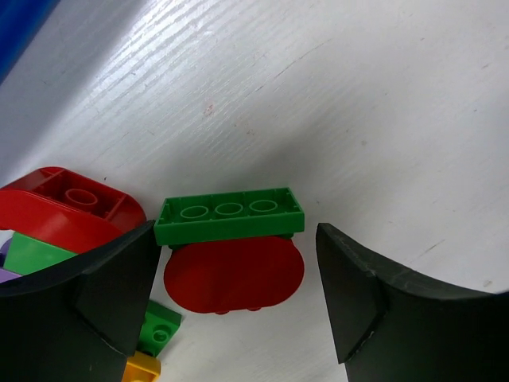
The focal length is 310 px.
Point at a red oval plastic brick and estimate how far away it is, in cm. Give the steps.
Location: (251, 274)
Opposite edges: (165, 282), (303, 269)
Size in pixels = √((303 − 165)² + (282 − 269)²) = 139 px
Real size ≈ 6.2 cm
Distance = focal length × real size ÷ size in pixels = 310 × 6.2 ÷ 139 = 13.8 cm
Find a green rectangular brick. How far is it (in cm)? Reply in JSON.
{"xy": [30, 255], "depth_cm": 12.8}
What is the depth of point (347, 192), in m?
0.17
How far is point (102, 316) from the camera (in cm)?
9.2
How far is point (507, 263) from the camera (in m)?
0.19
